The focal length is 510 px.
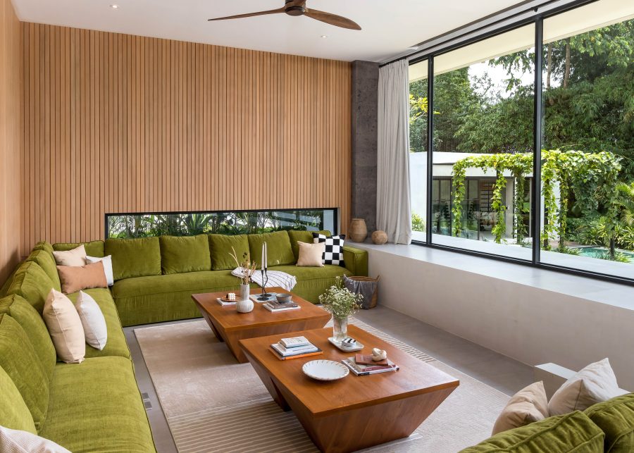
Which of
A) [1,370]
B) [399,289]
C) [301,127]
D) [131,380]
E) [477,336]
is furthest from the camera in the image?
[301,127]

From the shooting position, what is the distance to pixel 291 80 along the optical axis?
648 cm

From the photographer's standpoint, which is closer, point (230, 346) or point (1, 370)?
point (1, 370)

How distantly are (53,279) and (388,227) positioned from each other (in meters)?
4.05

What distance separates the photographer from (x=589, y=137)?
4.23 metres

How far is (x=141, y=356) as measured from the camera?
413cm

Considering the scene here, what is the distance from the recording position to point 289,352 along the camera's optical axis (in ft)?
9.92

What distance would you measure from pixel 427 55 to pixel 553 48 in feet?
5.88

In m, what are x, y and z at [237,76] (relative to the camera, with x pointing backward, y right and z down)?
(-6.16, -0.96, -1.83)

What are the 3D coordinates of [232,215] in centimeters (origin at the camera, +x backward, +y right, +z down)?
(-628, -104, -14)

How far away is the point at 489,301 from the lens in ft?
14.3

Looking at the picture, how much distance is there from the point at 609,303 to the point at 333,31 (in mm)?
3732

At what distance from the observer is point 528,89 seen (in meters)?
4.80

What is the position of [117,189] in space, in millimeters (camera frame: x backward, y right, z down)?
(-5629, -2214, -407)

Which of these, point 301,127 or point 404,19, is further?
point 301,127

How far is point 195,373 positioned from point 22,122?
3.33m

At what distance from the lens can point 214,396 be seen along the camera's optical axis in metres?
3.37

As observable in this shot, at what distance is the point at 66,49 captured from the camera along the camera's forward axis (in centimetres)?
532

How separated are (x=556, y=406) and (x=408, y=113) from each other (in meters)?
4.97

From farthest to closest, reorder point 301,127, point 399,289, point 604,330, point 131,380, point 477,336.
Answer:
point 301,127 > point 399,289 > point 477,336 > point 604,330 > point 131,380

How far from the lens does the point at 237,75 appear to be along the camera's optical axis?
615 cm

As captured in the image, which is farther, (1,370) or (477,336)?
(477,336)

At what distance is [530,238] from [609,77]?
1561 millimetres
